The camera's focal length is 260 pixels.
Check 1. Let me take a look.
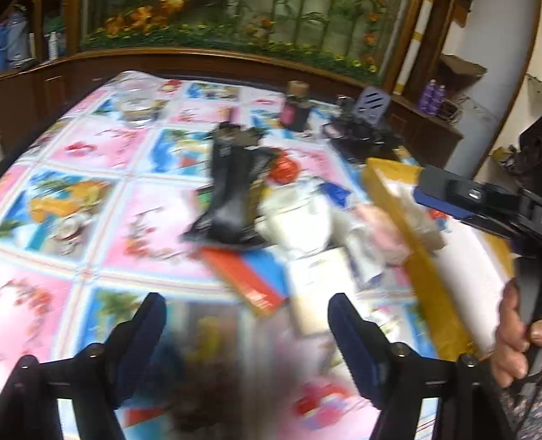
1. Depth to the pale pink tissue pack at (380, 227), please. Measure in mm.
That's 273 millimetres.
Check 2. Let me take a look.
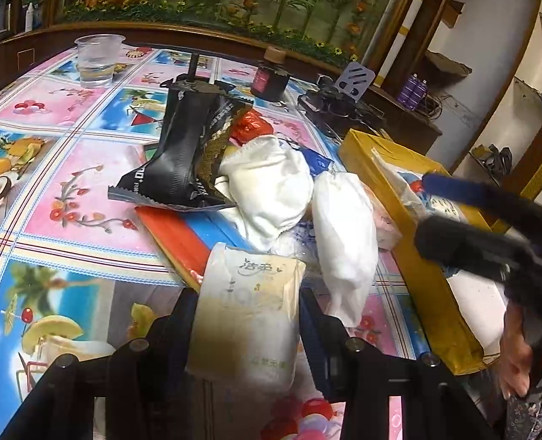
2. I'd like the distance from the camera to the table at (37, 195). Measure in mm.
The table at (37, 195) sits about 142 millimetres away.
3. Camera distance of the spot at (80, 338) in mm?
I'd estimate 101 millimetres.
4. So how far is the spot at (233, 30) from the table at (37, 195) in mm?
I'd say 1291 millimetres.
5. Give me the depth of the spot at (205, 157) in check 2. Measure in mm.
179 millimetres from the camera.
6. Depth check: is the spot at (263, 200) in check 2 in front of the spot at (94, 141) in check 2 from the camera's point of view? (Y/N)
Y
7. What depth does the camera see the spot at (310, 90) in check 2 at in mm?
480 millimetres or so.
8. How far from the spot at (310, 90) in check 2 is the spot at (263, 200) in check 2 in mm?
Roughly 406 millimetres.
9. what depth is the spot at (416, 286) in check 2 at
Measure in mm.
It's roughly 209 millimetres from the lens.
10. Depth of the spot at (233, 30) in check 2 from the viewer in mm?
Its depth is about 1040 millimetres.
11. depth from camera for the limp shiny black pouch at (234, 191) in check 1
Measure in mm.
I'd say 209 millimetres.
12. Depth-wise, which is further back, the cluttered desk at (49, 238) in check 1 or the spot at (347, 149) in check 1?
Farther: the spot at (347, 149) in check 1
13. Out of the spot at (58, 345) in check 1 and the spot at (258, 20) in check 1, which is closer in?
Looks like the spot at (58, 345) in check 1.
